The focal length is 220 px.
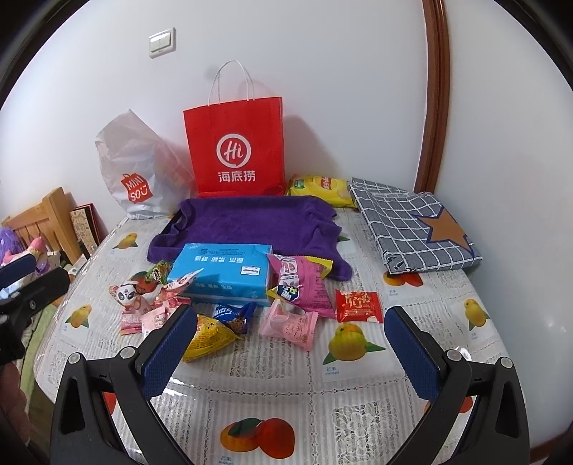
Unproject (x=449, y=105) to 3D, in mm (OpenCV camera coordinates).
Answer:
(460, -401, 421)

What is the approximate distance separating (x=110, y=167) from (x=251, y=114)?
0.381m

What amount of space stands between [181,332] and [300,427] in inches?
7.80

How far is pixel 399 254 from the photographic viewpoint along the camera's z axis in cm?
36.7

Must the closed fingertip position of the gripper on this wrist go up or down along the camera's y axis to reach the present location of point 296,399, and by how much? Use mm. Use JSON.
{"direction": "down", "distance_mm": 143}

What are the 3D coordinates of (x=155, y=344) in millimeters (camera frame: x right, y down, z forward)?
(-53, 39, 67)

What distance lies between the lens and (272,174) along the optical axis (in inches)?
19.50

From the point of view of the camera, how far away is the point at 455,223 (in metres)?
0.443

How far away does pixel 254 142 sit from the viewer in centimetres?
45.0

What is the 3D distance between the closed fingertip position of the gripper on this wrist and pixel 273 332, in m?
0.158

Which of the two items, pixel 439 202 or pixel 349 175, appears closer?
pixel 439 202

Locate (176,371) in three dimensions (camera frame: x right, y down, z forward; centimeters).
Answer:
(-14.9, 16.7, 22.3)

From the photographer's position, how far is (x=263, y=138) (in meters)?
0.443

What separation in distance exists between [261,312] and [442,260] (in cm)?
34.6

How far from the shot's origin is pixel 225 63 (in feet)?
1.357

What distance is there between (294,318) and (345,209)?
356 millimetres

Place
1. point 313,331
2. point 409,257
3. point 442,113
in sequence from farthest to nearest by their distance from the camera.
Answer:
point 442,113 > point 409,257 > point 313,331

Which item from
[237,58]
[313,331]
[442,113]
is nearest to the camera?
[313,331]

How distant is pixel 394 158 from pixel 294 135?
1.028 feet

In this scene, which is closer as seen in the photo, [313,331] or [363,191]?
[313,331]

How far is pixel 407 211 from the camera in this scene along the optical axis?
1.688 feet

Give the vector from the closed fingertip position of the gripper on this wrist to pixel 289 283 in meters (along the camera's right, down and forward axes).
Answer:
(-0.003, 0.017, 0.161)

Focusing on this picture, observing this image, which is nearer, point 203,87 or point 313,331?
point 313,331

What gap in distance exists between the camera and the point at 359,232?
470 mm

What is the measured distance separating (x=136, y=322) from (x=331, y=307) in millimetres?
300

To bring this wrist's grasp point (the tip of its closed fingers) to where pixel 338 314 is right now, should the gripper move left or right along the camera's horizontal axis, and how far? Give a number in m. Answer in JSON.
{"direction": "right", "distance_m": 0.065}

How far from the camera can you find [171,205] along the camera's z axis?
51.8 cm
